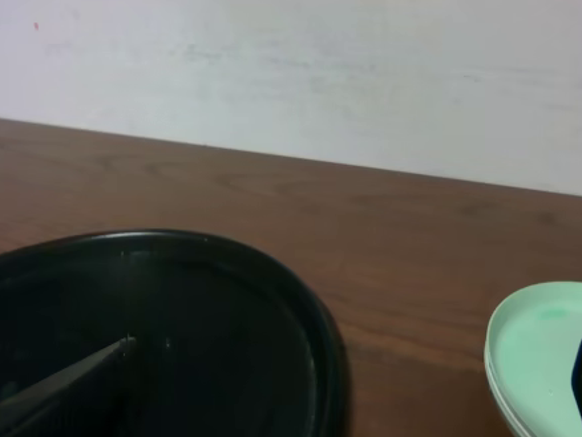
(1) By how much, and which way, is the pale mint-green round plate at (553, 312) off to the side of the gripper (meters)? Roughly is fine.
Solution: 0.16 metres to the right
(2) How far in front of the tool tip does the pale mint-green round plate at (553, 312) sit along the gripper's pointing direction, ignoring sideways offset (meters)? Roughly is fine.
Solution: Around 0.22 metres
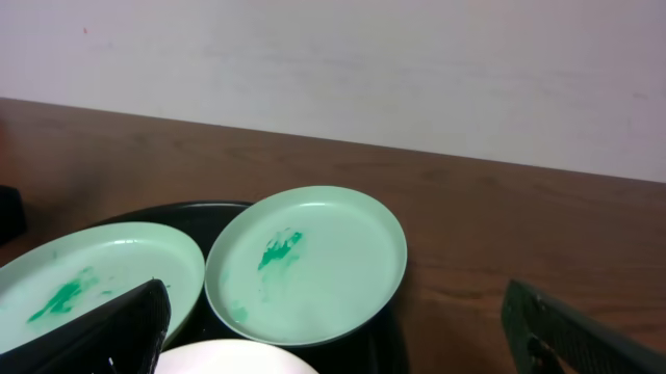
(3) By how much, and which way, is the tray at (368, 352) off to the side of the gripper (meters)? Roughly is fine.
Solution: 0.03 metres to the right
(4) How far in front of the tool tip does the white plate at (227, 356) sit along the gripper's pointing direction, ignoring sideways offset (meters)? Roughly is fine.
Solution: Around 0.09 metres
